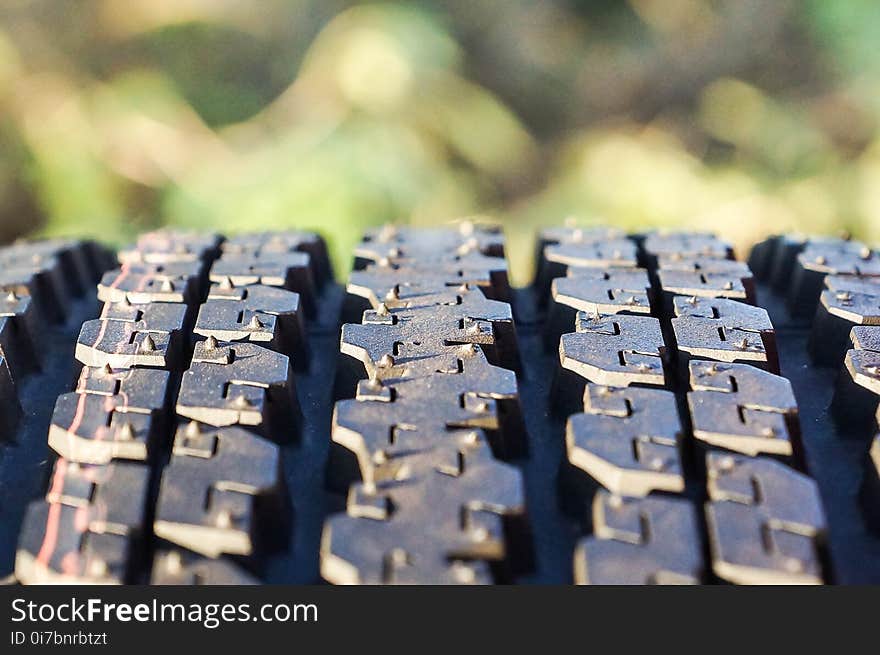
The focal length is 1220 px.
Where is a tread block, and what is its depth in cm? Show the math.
Position in the image: (427, 519)
Opposite edges: (321, 565), (521, 481)
Apparent span = √((521 − 321)² + (565 − 481)²) = 217 px
Real span ≈ 4.0 cm
Distance = focal length × real span / apparent span = 1220 × 4.0 / 217 = 22.5 cm
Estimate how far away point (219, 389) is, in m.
0.255
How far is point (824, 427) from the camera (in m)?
0.271
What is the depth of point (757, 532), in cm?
22.0
